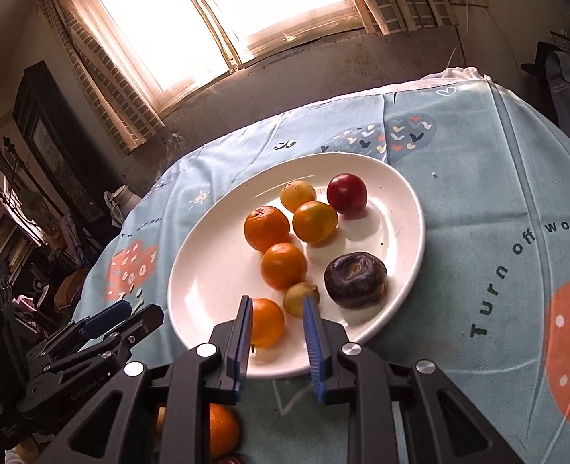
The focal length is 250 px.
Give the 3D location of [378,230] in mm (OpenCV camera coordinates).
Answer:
(83, -2, 209)

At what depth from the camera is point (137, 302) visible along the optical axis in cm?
29.6

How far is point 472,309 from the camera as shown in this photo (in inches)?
4.92

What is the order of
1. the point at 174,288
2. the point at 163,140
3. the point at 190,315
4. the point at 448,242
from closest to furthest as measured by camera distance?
the point at 448,242
the point at 190,315
the point at 174,288
the point at 163,140

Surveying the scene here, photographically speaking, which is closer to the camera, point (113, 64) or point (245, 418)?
point (245, 418)

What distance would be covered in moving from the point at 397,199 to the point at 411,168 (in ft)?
0.182

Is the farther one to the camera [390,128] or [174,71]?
[174,71]

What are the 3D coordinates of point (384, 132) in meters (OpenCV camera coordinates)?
(0.126, -0.125, 0.276)

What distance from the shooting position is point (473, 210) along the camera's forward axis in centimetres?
16.6

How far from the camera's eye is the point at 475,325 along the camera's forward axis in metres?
0.117

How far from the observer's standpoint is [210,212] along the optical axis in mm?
311

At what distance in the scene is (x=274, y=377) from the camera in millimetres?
131

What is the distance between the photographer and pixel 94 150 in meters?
1.208

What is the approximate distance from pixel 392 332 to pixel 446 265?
2.59 inches

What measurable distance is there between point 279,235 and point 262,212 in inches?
1.08

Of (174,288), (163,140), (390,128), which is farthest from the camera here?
(163,140)

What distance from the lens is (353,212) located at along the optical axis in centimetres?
22.4

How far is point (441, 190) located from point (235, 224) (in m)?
0.239

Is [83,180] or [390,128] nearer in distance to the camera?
[390,128]

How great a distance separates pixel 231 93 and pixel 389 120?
87.8 centimetres

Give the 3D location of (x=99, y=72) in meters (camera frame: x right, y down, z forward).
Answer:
(-0.879, -0.778, 0.739)

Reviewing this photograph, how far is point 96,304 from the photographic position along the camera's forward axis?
338 mm

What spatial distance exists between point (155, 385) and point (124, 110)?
130.2cm
